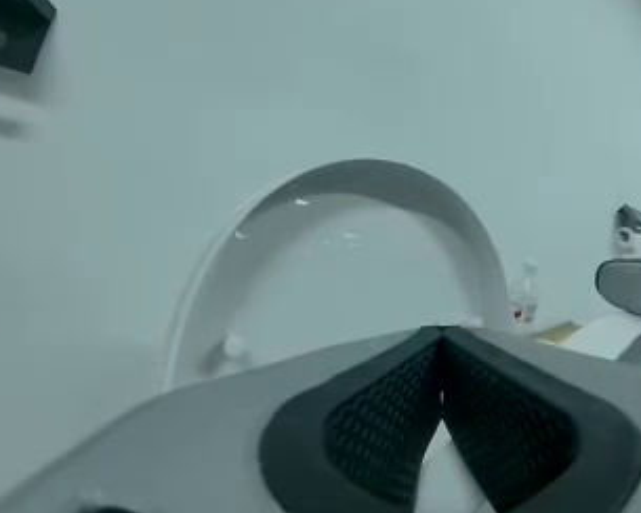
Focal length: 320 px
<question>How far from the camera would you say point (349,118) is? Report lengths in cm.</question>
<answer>48.9 cm</answer>
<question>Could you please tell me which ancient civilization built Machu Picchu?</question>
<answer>Machu Picchu was built by the Inca civilization.</answer>
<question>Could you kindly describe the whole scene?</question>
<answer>The view looks past a grey gripper with dark, textured fingers toward a pale, mostly empty surface. A round white object with a raised, curved rim sits in the middle, and a clear bottle stands to its right. Parts of a few other dark and light objects show at the edges, and the whole image has a bluish-green tint.</answer>
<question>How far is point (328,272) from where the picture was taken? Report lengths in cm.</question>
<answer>29.0 cm</answer>
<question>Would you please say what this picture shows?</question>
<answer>A gripper with dark, textured fingers is in front of a round, white, shallow object on a pale surface.</answer>
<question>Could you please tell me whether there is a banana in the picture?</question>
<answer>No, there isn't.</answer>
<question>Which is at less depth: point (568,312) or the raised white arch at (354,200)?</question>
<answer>the raised white arch at (354,200)</answer>
